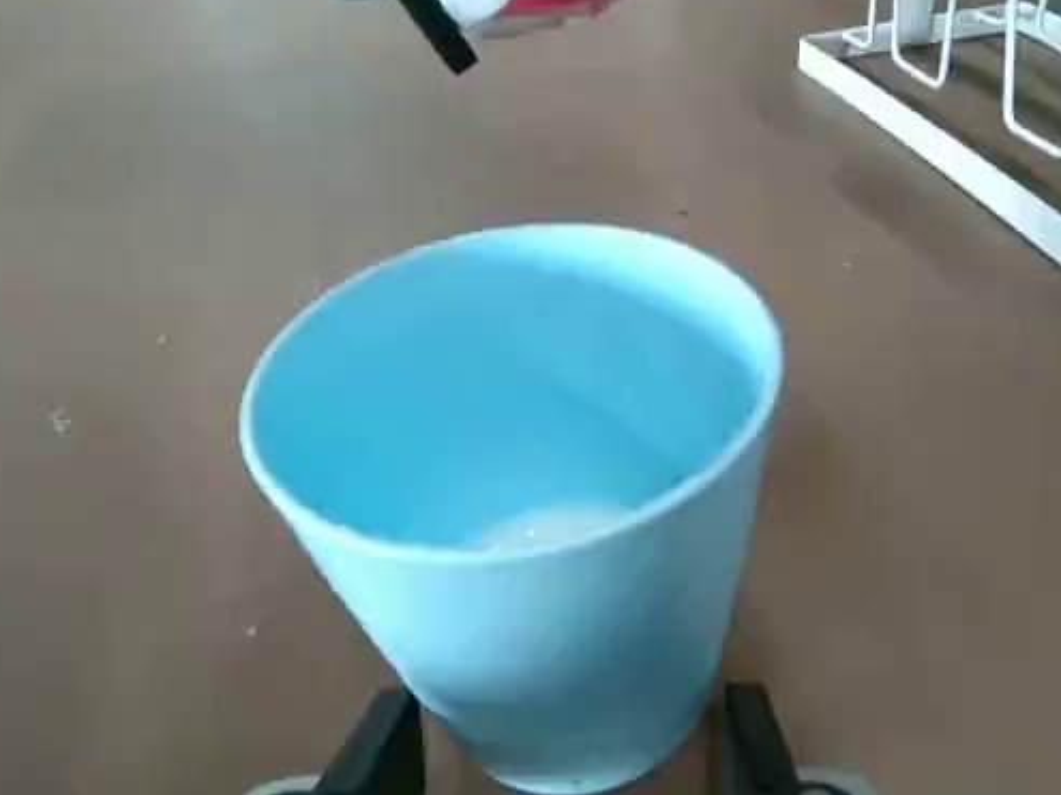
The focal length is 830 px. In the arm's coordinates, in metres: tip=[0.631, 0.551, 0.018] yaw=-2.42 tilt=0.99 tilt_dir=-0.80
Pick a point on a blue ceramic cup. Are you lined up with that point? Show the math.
Blue ceramic cup: pixel (556, 633)
Going straight down, the gripper lands at: (582, 743)
Gap right in the image ≈ 0.006 m (measured in the arm's xy plane; from this camera angle, the point appears left of the landing spot)
Gap up in the image ≈ -0.022 m (measured in the arm's xy plane; from this camera angle, the point appears above the landing spot)
Image right, in the arm's axes = (cos(yaw), sin(yaw)) = (cos(-2.42), sin(-2.42)) = (-0.751, -0.661)
Image up, in the arm's axes = (-sin(yaw), cos(yaw)) = (0.661, -0.751)
Move = gap right × image right + gap up × image up = 0.006 × (-0.751, -0.661) + (-0.022) × (0.661, -0.751) = (-0.019, 0.013) m
Goal = tip + move = (0.631, 0.551) + (-0.019, 0.013) = (0.612, 0.564) m
Length of the move = √((-0.019)² + 0.013²) = 0.023 m
Lined up (within 0.02 m)? 0.023 ≥ 0.02, so no
